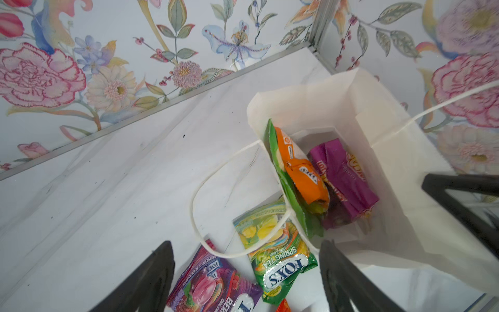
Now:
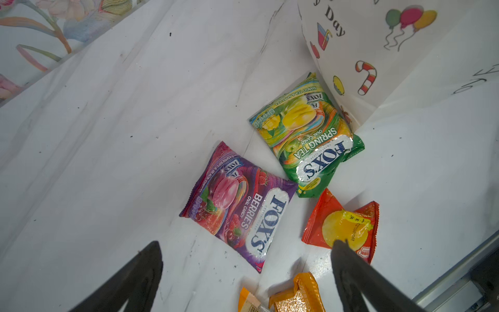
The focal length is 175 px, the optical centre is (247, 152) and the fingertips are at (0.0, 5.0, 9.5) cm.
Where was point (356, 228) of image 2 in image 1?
out of view
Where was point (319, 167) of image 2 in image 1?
[281, 277]
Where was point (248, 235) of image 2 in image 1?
out of view
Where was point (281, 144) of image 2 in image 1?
[254, 252]
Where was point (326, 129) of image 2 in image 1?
[289, 247]
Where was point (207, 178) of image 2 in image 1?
[191, 273]
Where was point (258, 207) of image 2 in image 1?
[228, 311]
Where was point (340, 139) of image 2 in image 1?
[298, 257]
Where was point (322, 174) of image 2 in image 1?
[283, 283]
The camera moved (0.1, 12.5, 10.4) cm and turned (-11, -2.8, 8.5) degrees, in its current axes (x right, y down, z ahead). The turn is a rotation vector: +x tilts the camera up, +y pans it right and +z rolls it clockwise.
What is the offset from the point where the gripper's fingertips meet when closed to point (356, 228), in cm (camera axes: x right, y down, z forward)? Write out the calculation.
In image 1: out of view, so can't triangulate
Depth: about 24.0 cm
Right of the camera: about 15.0 cm
Down from the camera: about 9.8 cm
Offset = (right, down, depth) - fingertips = (15.0, 9.8, 24.0) - (0.0, 5.0, 9.5) = (15.0, 4.8, 14.5) cm
Is that point where the fingertips would close? no
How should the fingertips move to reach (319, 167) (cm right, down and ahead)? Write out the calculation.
In image 1: (281, 277)
Lens distortion: small, but non-square pixels can throw off triangulation
Depth: about 26.7 cm
Right of the camera: about 11.0 cm
Down from the camera: about 2.1 cm
Offset = (right, down, depth) - fingertips = (11.0, 2.1, 26.7) - (0.0, 5.0, 9.5) = (11.0, -2.9, 17.2) cm
Is that point where the fingertips would close? no
